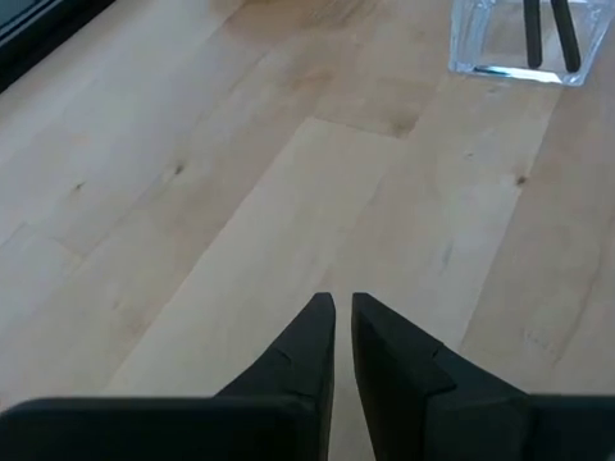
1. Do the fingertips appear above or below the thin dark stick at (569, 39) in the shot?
In the shot, the fingertips are below the thin dark stick at (569, 39).
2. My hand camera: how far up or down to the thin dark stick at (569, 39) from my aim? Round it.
It's 7 centimeters up.
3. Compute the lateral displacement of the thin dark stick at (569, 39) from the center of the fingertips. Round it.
Roughly 10 centimeters to the right.
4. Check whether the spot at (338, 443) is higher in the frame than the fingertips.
No.
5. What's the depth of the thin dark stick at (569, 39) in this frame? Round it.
Looks like 16 centimeters.
